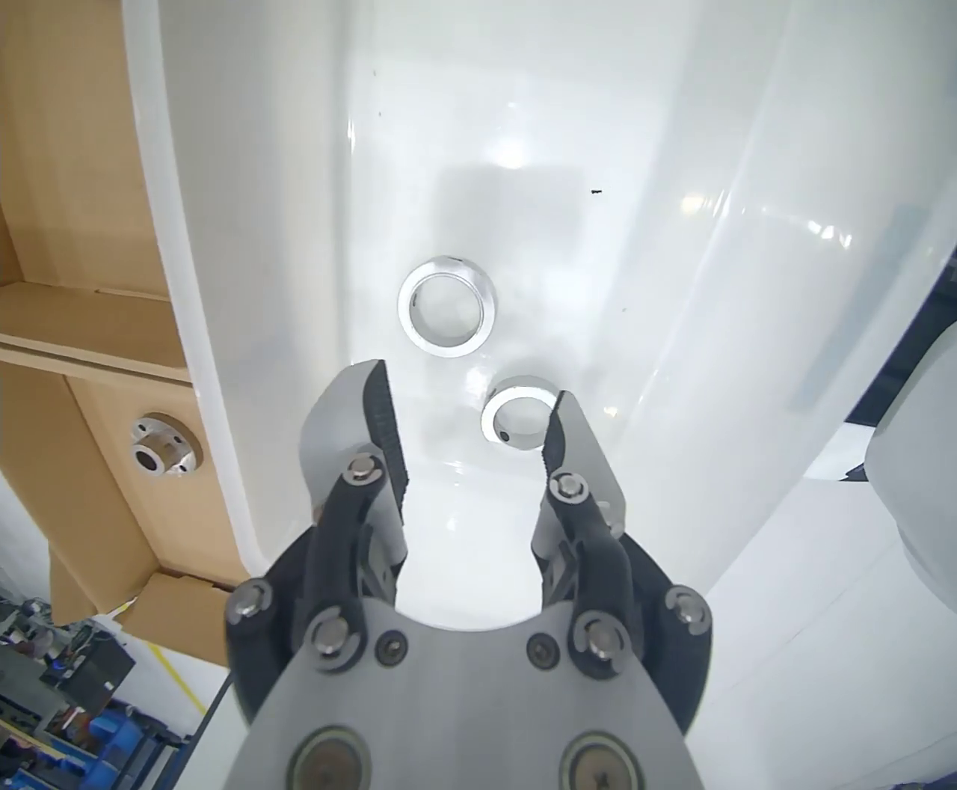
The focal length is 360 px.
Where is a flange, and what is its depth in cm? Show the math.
Pixel: (158, 452)
Opposite edges: (167, 415), (167, 474)
Apparent size = 474 − 415 = 59 px
True size ≈ 4.4 cm
Depth = focal length × true size ÷ apparent size = 360 × 4.4 ÷ 59 = 26.8 cm
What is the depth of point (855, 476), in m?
0.607
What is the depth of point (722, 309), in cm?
17.2
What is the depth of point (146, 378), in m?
0.158
